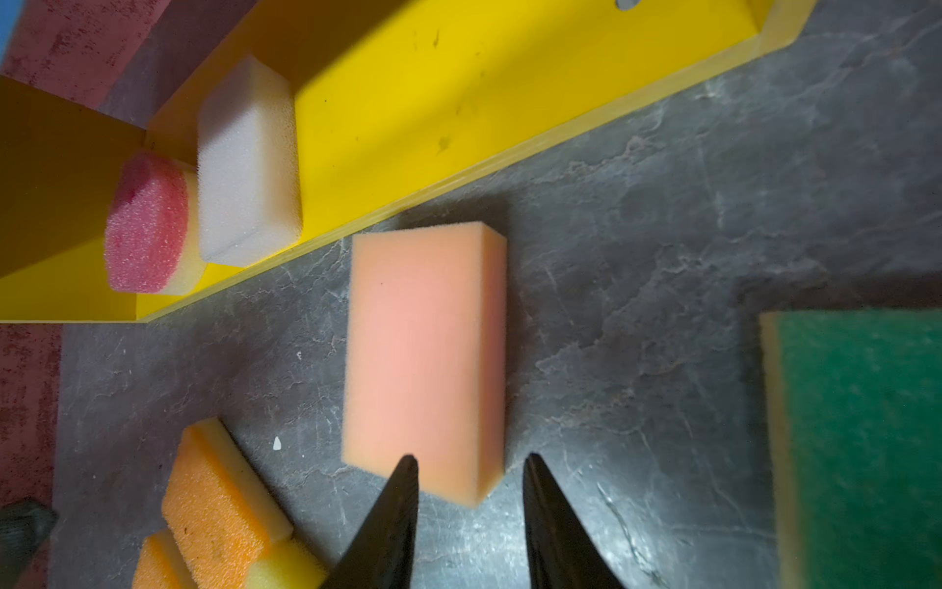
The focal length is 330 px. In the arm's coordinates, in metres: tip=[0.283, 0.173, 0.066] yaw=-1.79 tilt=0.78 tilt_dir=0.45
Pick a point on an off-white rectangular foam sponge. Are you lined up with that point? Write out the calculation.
Off-white rectangular foam sponge: pixel (250, 207)
Spot straight below the gripper: (528, 425)
Gap right in the picture ≈ -0.148 m
Gap up in the picture ≈ 0.104 m
Picture right, in the arm's axes = (cos(yaw), sin(yaw)) = (cos(-1.79), sin(-1.79)) = (-0.217, -0.976)
Picture up, in the arm's axes = (-sin(yaw), cos(yaw)) = (0.976, -0.217)
Move = gap right × picture right + gap up × picture up = -0.148 × (-0.217, -0.976) + 0.104 × (0.976, -0.217) = (0.134, 0.122) m
Target = tip + move = (0.283, 0.173) + (0.134, 0.122) = (0.417, 0.295) m
Distance to move = √(0.134² + 0.122²) = 0.181 m
Lined up (within 0.02 m)? 0.181 ≥ 0.02, so no
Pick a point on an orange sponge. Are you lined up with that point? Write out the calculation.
Orange sponge: pixel (223, 516)
Spot straight below the gripper: (528, 425)
Gap right in the picture ≈ -0.195 m
Gap up in the picture ≈ -0.072 m
Picture right, in the arm's axes = (cos(yaw), sin(yaw)) = (cos(-1.79), sin(-1.79)) = (-0.217, -0.976)
Picture up, in the arm's axes = (-sin(yaw), cos(yaw)) = (0.976, -0.217)
Move = gap right × picture right + gap up × picture up = -0.195 × (-0.217, -0.976) + (-0.072) × (0.976, -0.217) = (-0.028, 0.206) m
Target = tip + move = (0.283, 0.173) + (-0.028, 0.206) = (0.255, 0.379) m
Distance to move = √((-0.028)² + 0.206²) = 0.208 m
Lined up (within 0.02 m)? 0.208 ≥ 0.02, so no
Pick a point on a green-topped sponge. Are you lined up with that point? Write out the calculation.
Green-topped sponge: pixel (855, 364)
Spot straight below the gripper: (528, 425)
Gap right in the picture ≈ 0.093 m
Gap up in the picture ≈ 0.030 m
Picture right, in the arm's axes = (cos(yaw), sin(yaw)) = (cos(-1.79), sin(-1.79)) = (-0.217, -0.976)
Picture up, in the arm's axes = (-sin(yaw), cos(yaw)) = (0.976, -0.217)
Move = gap right × picture right + gap up × picture up = 0.093 × (-0.217, -0.976) + 0.030 × (0.976, -0.217) = (0.009, -0.097) m
Target = tip + move = (0.283, 0.173) + (0.009, -0.097) = (0.292, 0.076) m
Distance to move = √(0.009² + (-0.097)²) = 0.097 m
Lined up (within 0.02 m)? 0.097 ≥ 0.02, so no
